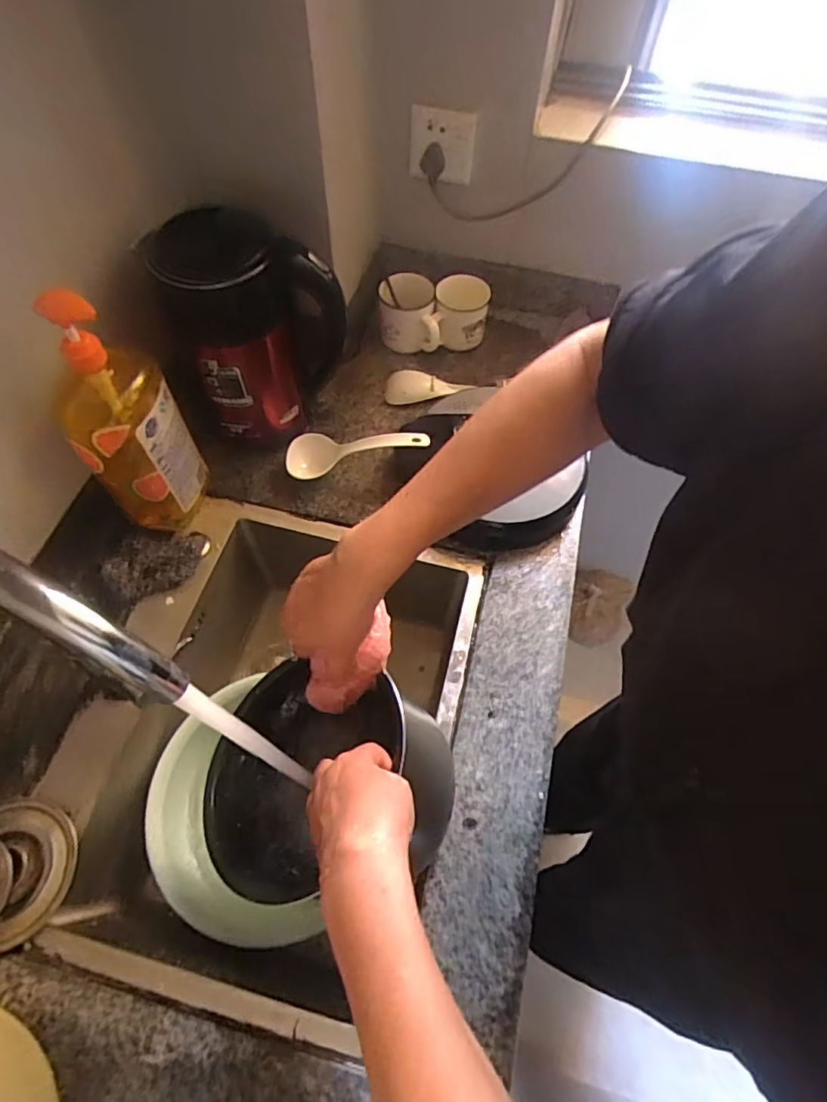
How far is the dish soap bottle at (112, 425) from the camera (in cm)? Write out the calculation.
Edge pixels: (55, 289), (177, 532)
Physical size ≈ 28.7 cm
Apparent size = √((177 − 55)² + (532 − 289)²) = 272 px
Focal length ≈ 560 px
Distance from the camera = focal length × physical size ÷ apparent size = 560 × 28.7 ÷ 272 = 59.1 cm
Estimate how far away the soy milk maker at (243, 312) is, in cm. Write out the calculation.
Edge pixels: (190, 208), (300, 433)
Physical size ≈ 29.9 cm
Apparent size = √((300 − 190)² + (433 − 208)²) = 250 px
Distance from the camera = focal length × physical size ÷ apparent size = 560 × 29.9 ÷ 250 = 67.0 cm
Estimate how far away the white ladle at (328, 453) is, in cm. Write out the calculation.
Edge pixels: (287, 472), (425, 433)
Physical size ≈ 18.5 cm
Apparent size = √((425 − 287)² + (472 − 433)²) = 143 px
Distance from the camera = focal length × physical size ÷ apparent size = 560 × 18.5 ÷ 143 = 72.4 cm
